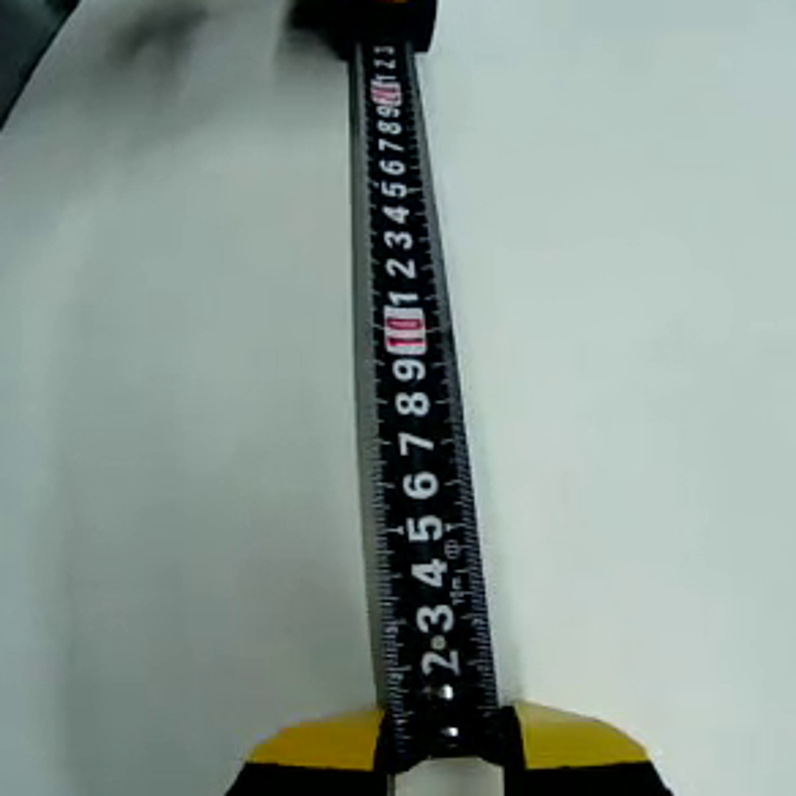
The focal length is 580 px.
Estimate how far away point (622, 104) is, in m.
0.183
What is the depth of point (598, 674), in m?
0.126
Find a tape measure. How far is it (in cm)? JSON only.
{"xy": [423, 543], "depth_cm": 12.4}
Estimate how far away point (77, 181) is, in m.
0.182
